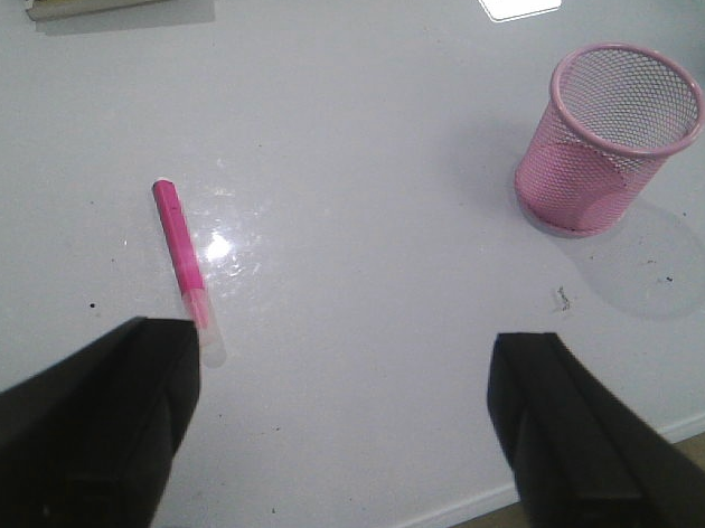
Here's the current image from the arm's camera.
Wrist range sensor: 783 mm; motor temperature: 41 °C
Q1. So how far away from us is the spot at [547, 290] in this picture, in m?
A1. approx. 0.374 m

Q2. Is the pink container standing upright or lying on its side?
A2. Standing upright

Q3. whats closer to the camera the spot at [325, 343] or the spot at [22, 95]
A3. the spot at [325, 343]

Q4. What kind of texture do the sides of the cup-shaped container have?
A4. A fine mesh

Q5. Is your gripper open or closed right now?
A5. My gripper is open, with a wide gap between its two fingers.

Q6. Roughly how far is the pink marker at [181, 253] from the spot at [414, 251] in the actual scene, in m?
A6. approx. 0.160 m

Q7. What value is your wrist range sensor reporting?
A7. 783 mm

